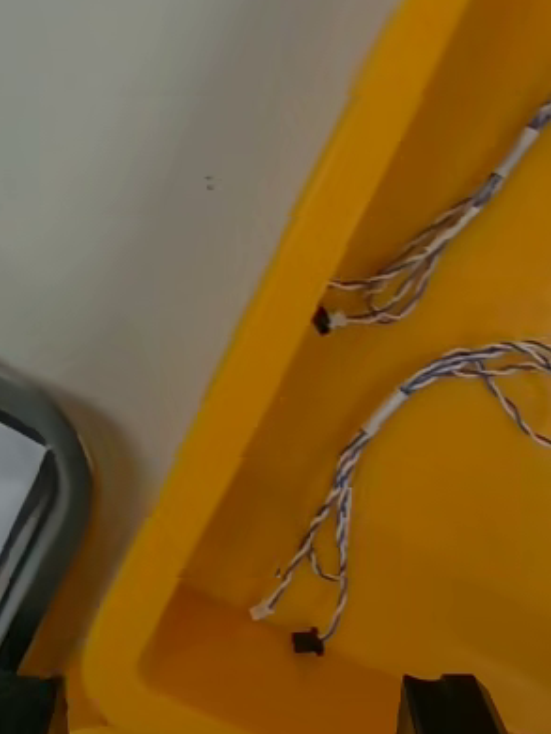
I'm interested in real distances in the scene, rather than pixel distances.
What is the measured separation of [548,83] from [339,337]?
0.12m

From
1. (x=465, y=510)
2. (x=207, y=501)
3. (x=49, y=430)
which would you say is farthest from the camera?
(x=465, y=510)

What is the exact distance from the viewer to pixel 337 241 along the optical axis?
199 mm

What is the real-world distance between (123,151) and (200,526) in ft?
0.43

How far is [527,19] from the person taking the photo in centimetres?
25.7

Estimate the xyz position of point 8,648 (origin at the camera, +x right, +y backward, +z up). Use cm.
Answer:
(-8.9, -24.4, -9.3)

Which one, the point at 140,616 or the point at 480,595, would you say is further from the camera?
the point at 480,595

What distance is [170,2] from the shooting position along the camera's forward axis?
0.25 m

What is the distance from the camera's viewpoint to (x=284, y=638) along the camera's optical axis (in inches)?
10.95

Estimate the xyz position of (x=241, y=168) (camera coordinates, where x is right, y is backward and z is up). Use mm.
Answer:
(-12, -258, 70)

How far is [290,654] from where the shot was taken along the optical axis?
0.27 meters

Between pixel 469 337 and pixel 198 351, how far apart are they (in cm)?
9.7

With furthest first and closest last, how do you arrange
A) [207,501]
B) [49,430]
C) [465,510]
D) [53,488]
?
[465,510] → [53,488] → [49,430] → [207,501]

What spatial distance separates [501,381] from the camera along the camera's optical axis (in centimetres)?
27.4

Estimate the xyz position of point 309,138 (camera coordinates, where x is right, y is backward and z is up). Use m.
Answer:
(0.012, -0.258, 0.080)

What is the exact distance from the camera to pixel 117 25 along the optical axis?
24.7cm

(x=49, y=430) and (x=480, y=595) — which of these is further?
(x=480, y=595)

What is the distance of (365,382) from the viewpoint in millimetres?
270

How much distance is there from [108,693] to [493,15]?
0.25 meters

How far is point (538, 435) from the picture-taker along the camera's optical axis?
0.28 metres

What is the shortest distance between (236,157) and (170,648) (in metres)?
0.17

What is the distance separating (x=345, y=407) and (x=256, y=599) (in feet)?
0.26
